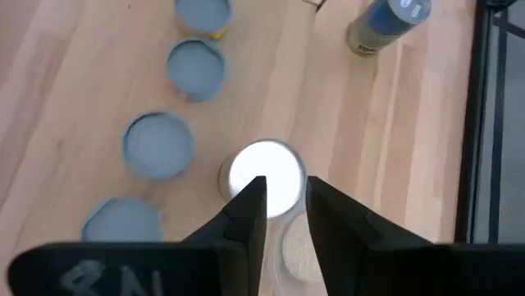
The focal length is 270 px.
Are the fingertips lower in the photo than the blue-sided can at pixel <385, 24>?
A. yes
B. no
A. yes
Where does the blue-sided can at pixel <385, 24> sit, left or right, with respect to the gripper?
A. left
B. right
B. right
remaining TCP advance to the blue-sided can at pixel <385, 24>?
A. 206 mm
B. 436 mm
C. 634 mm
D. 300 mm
D. 300 mm
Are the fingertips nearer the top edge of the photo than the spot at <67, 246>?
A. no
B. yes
B. yes
